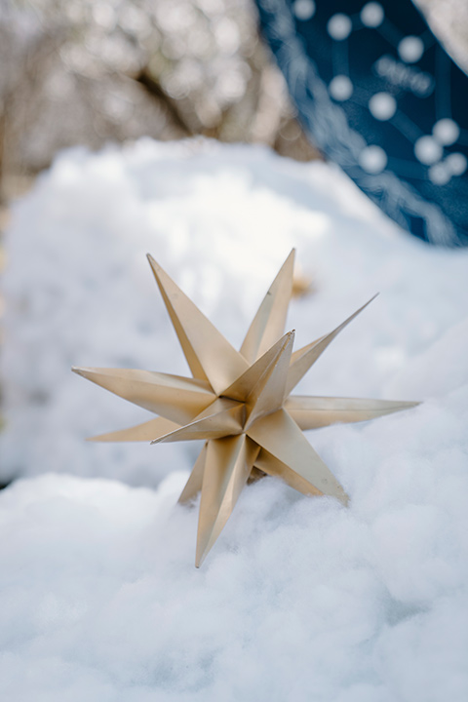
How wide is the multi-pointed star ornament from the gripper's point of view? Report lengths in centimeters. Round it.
About 16 centimeters.
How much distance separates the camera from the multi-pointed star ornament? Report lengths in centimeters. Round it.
About 32 centimeters.
